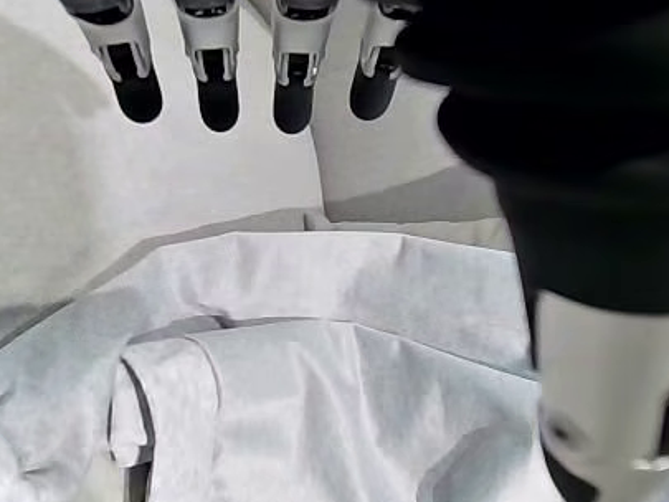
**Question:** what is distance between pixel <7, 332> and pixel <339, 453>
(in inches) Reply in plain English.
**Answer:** That's roughly 9.1 in.

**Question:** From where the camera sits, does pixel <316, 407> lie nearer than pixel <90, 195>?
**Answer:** No

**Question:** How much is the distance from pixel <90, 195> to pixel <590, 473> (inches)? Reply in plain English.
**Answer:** Straight line: 12.3 in.

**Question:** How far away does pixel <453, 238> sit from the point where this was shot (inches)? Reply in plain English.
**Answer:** 16.3 in from the camera.

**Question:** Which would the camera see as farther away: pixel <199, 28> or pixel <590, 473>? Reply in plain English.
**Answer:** pixel <199, 28>

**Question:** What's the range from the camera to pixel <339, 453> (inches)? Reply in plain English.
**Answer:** It's 14.6 in away.

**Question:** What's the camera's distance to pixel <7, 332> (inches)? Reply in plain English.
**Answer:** Looks like 10.7 in.

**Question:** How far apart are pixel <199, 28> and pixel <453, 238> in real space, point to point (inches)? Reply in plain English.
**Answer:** About 12.5 in apart.

